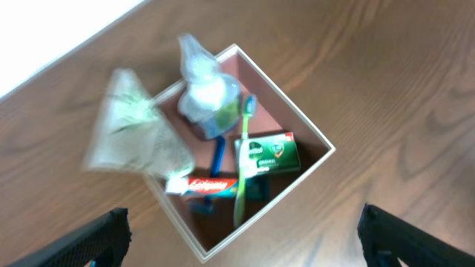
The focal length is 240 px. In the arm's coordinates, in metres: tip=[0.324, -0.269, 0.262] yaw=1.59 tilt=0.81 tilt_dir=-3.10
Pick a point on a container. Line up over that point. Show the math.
Container: pixel (208, 233)
Where the gripper would land: (242, 221)
Error right in the picture: about -0.047 m
Error up in the picture: about -0.016 m
Picture right, in the arm's axes = (cos(yaw), sin(yaw)) = (cos(1.59), sin(1.59)) = (-0.019, 1.000)
Picture up, in the arm's axes = (-sin(yaw), cos(yaw)) = (-1.000, -0.019)
Move = error right * picture right + error up * picture up = -0.047 * (-0.019, 1.000) + (-0.016) * (-1.000, -0.019) = (0.017, -0.047) m
Target = tip + move = (0.324, -0.269) + (0.017, -0.047) = (0.341, -0.316) m
Length of the move = sqrt(0.017^2 + (-0.047)^2) = 0.050 m
Already lined up (within 0.02 m)? 0.050 >= 0.02, so no
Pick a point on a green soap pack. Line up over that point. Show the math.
Green soap pack: pixel (272, 148)
Where the gripper would land: (242, 221)
Error right in the picture: about 0.043 m
Error up in the picture: about 0.101 m
Picture right, in the arm's axes = (cos(yaw), sin(yaw)) = (cos(1.59), sin(1.59)) = (-0.019, 1.000)
Picture up, in the arm's axes = (-sin(yaw), cos(yaw)) = (-1.000, -0.019)
Move = error right * picture right + error up * picture up = 0.043 * (-0.019, 1.000) + 0.101 * (-1.000, -0.019) = (-0.102, 0.041) m
Target = tip + move = (0.324, -0.269) + (-0.102, 0.041) = (0.222, -0.228) m
Length of the move = sqrt((-0.102)^2 + 0.041^2) = 0.110 m
Already lined up (within 0.02 m)? 0.110 >= 0.02, so no
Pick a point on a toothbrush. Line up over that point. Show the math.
Toothbrush: pixel (249, 108)
Where the gripper would land: (242, 221)
Error right in the picture: about 0.010 m
Error up in the picture: about 0.155 m
Picture right, in the arm's axes = (cos(yaw), sin(yaw)) = (cos(1.59), sin(1.59)) = (-0.019, 1.000)
Picture up, in the arm's axes = (-sin(yaw), cos(yaw)) = (-1.000, -0.019)
Move = error right * picture right + error up * picture up = 0.010 * (-0.019, 1.000) + 0.155 * (-1.000, -0.019) = (-0.155, 0.007) m
Target = tip + move = (0.324, -0.269) + (-0.155, 0.007) = (0.169, -0.262) m
Length of the move = sqrt((-0.155)^2 + 0.007^2) = 0.155 m
Already lined up (within 0.02 m)? 0.155 >= 0.02, so no
